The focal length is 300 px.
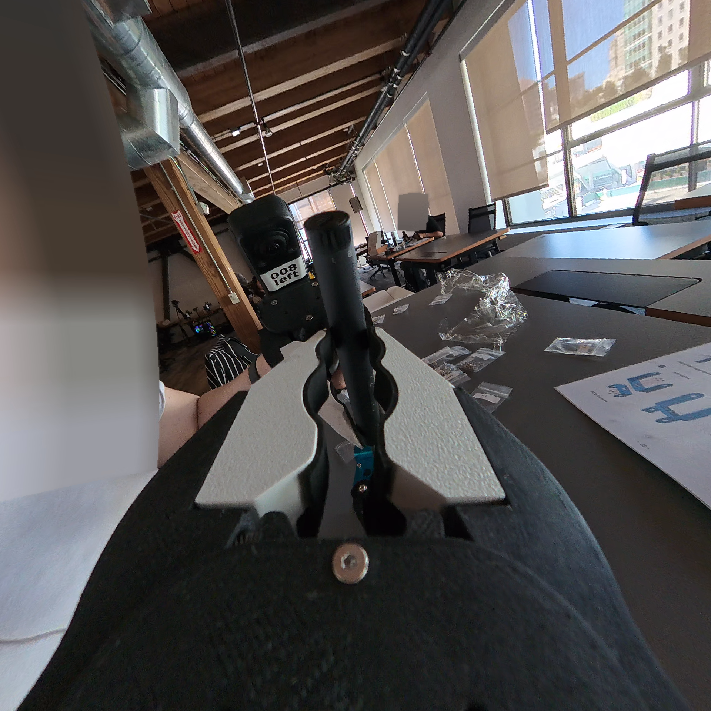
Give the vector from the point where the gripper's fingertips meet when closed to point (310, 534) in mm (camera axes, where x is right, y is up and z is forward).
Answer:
(-40, -177, 119)

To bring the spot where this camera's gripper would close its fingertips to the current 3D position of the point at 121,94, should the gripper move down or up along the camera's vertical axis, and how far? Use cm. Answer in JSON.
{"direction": "up", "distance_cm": 204.7}

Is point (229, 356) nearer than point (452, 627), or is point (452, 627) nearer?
point (452, 627)

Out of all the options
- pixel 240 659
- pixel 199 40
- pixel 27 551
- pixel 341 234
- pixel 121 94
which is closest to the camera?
pixel 240 659

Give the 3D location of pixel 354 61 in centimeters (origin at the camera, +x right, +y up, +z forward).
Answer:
(-0.7, 386.8, 392.1)

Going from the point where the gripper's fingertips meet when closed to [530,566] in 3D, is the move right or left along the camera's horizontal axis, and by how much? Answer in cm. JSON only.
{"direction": "right", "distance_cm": 3.3}

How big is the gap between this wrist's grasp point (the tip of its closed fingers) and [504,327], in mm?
409

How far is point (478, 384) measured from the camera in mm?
381

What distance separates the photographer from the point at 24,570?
0.198 m

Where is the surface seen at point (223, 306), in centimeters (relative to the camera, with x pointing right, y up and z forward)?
(-161.4, 59.5, 364.8)

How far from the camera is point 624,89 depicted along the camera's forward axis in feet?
9.220

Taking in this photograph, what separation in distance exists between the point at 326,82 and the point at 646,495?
5.879 metres

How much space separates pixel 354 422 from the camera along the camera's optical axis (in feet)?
0.643

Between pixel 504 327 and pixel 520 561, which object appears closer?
pixel 520 561

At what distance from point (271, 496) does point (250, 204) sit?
0.202 meters

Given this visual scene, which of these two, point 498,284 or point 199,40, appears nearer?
point 498,284

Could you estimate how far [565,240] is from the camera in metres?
2.115

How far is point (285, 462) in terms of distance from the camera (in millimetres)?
72

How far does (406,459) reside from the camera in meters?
0.072

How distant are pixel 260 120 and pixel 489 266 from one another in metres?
5.082

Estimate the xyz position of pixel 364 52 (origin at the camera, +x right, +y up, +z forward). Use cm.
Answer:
(12.0, 385.8, 379.2)

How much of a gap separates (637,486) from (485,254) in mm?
3297

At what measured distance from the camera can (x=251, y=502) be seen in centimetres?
6.4

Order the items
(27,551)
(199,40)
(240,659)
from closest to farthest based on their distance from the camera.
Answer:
(240,659) → (27,551) → (199,40)

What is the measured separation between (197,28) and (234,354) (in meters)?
3.120

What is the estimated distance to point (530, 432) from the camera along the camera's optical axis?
0.940 feet

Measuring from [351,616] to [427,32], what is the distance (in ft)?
17.418
